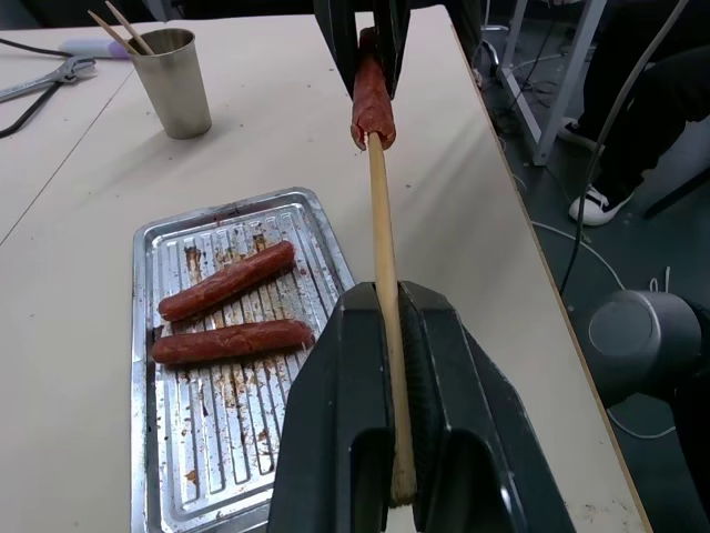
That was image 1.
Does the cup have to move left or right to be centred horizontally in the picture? right
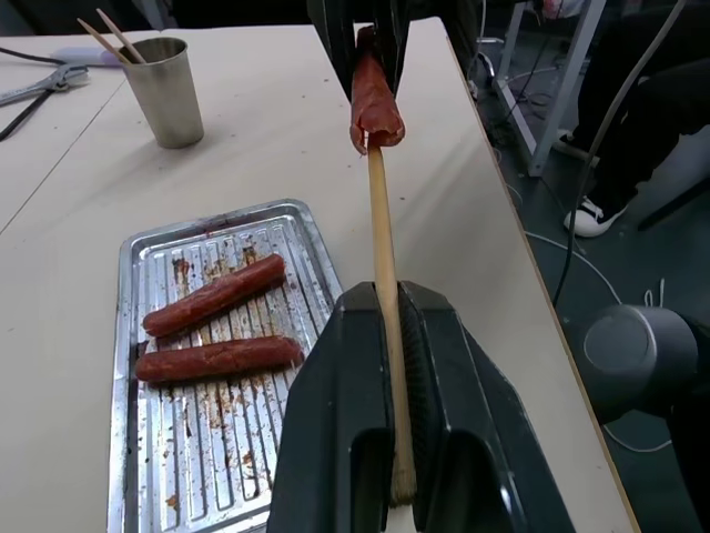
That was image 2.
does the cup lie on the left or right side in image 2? left
